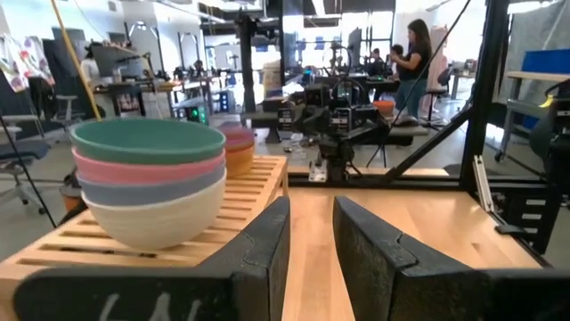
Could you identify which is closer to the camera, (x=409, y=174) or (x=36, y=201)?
(x=409, y=174)

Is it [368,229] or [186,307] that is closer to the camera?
[186,307]

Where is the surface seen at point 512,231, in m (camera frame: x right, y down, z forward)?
(0.477, 0.144, 0.604)

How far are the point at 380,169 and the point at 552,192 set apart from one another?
0.450m

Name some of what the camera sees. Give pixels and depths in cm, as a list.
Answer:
- white bowl (157, 222): 26.6 cm
- blue bowl (146, 189): 25.1 cm
- teal bowl (146, 141): 35.1 cm
- pink bowl (146, 169): 24.6 cm

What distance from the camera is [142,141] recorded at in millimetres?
348

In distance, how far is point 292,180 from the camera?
2.894ft

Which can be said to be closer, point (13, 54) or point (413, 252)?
point (413, 252)

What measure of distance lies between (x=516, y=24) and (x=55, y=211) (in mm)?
5288

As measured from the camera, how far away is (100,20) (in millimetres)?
4702

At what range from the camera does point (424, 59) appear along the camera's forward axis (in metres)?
3.418

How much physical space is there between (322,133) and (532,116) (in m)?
3.243

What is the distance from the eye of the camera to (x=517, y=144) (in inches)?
139.54

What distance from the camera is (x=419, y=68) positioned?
11.465 feet

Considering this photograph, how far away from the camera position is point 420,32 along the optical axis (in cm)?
339.7

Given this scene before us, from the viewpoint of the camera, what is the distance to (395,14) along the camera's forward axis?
489.1cm

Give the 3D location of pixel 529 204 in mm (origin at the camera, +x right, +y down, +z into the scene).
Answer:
(663, 113, 781)

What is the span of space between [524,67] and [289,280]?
364.4 centimetres
